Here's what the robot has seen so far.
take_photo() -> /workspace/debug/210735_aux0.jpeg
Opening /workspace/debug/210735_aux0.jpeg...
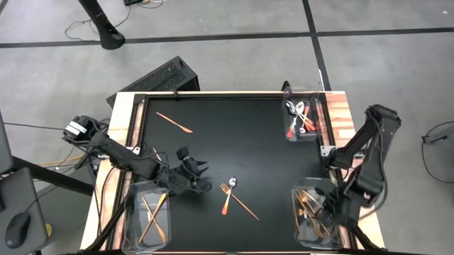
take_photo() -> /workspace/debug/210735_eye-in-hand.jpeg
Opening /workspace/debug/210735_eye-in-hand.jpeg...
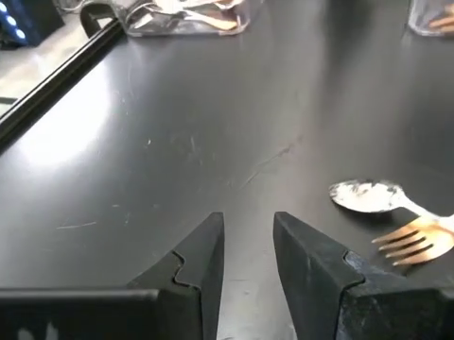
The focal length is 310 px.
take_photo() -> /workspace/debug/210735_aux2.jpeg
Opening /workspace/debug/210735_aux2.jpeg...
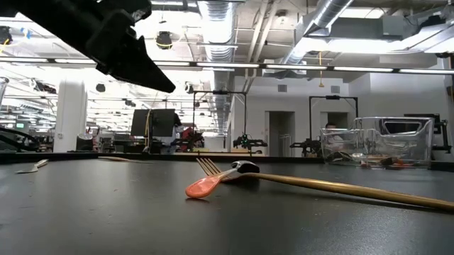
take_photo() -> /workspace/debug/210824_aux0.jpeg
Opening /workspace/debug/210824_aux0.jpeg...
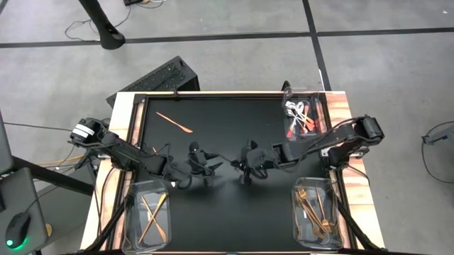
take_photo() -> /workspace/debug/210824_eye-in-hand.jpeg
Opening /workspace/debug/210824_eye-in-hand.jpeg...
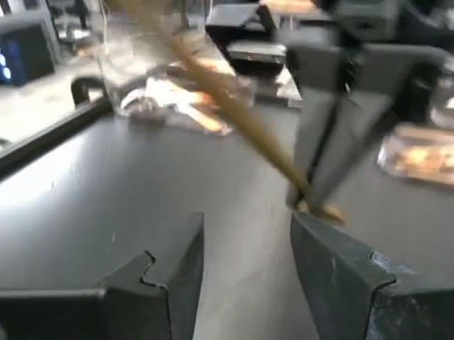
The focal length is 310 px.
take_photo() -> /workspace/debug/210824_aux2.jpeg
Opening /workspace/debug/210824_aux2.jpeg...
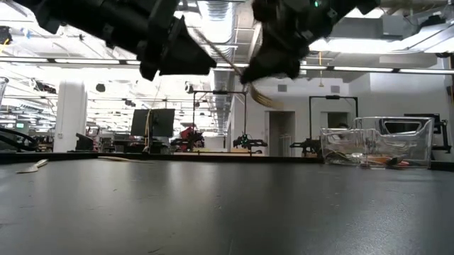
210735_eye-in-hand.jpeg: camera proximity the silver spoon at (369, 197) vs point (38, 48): the silver spoon at (369, 197)
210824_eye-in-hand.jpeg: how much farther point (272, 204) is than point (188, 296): 26.9 cm
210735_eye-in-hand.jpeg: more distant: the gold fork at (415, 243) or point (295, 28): point (295, 28)
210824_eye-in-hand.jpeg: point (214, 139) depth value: 46.1 cm
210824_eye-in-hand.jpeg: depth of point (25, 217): 32.7 cm
